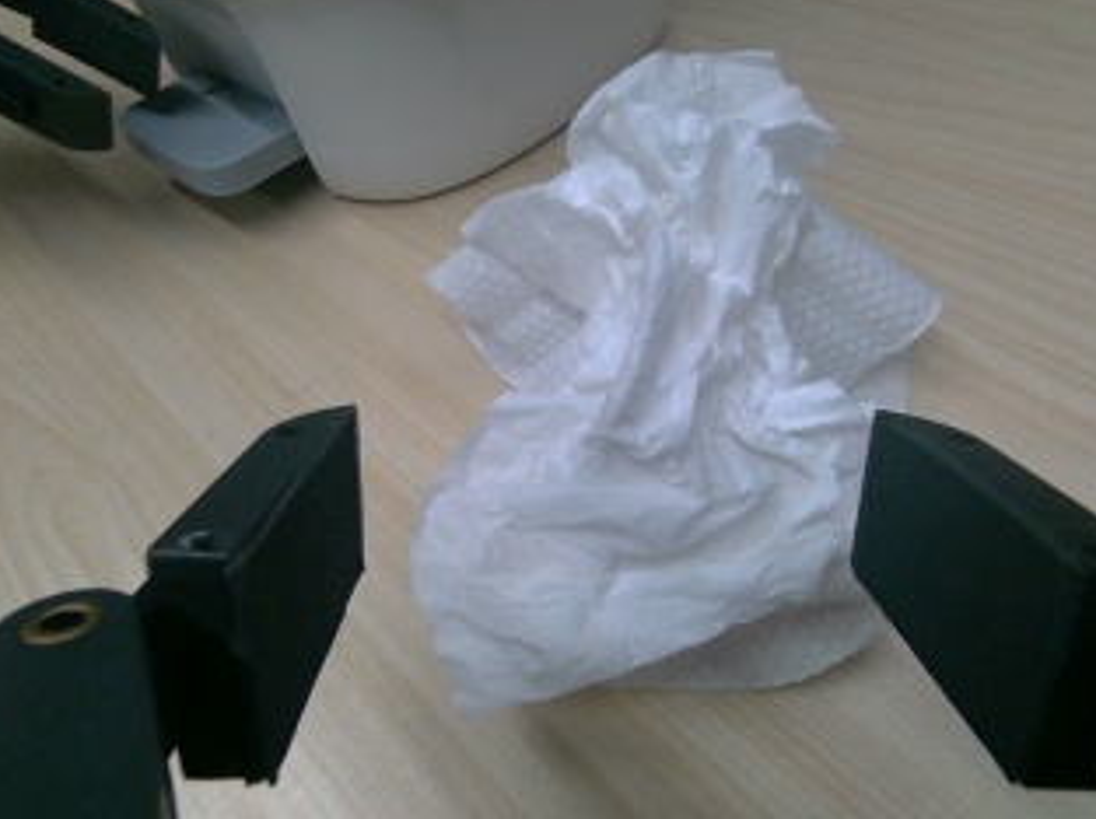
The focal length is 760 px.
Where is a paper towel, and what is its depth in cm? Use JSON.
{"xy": [670, 435], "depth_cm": 14.2}
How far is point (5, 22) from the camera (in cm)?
39.7
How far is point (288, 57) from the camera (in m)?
0.22
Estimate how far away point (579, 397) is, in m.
0.16
